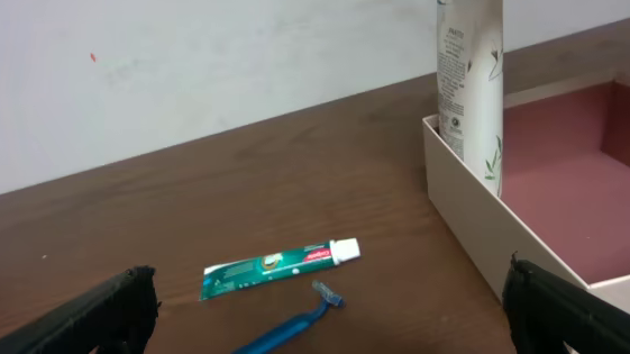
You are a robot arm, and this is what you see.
(1) Which has fewer pixel columns between it and the image's left edge: the white lotion tube or the toothpaste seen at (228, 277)?
Solution: the toothpaste
(2) Scanning the gripper left-to-right across the camera view, does it line up with the white lotion tube after or before crossing where it is now?
Solution: after
(3) If I draw an arrow from the toothpaste to the gripper, does it point right or left?
Solution: right
(4) If the picture loses rows of pixels from its bottom, does the white lotion tube outlast the toothpaste?
Solution: yes
